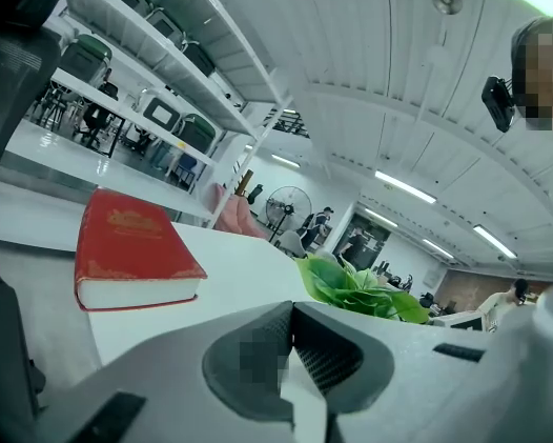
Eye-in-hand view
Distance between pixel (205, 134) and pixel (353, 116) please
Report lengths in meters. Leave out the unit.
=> 2.29
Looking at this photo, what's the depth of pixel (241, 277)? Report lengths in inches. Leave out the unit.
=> 15
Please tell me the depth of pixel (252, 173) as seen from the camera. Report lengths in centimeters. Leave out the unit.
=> 461
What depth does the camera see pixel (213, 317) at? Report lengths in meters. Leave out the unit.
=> 0.22
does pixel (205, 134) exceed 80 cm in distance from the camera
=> yes
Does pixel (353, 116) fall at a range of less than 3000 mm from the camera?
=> yes
